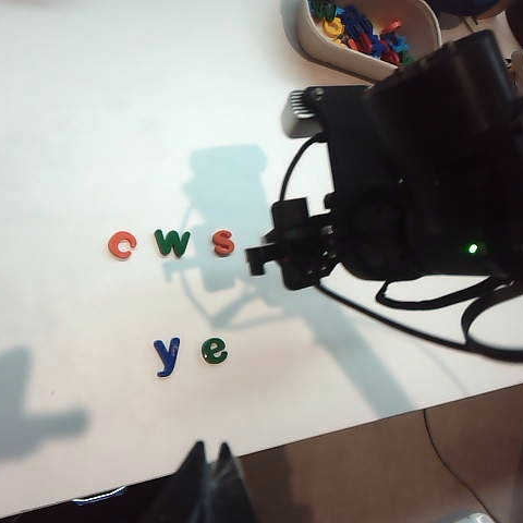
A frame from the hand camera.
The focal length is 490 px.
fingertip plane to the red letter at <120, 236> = 0.33 metres.
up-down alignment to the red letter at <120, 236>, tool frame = Down: 0.11 metres.
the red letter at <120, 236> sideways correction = Left: 0.12 metres.
